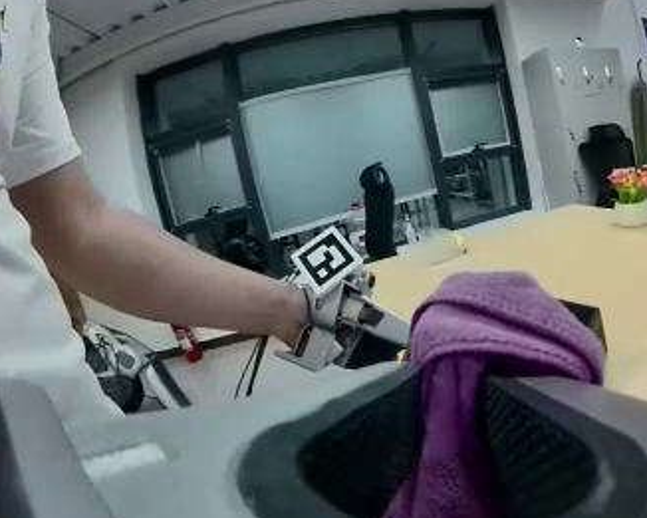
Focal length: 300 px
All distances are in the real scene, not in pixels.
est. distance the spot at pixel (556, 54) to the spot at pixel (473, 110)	0.96 m
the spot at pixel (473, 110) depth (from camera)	2.39 m
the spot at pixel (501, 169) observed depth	2.52 m
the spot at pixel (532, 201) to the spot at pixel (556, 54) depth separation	0.88 m
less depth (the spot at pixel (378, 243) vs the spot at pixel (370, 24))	The spot at pixel (378, 243)
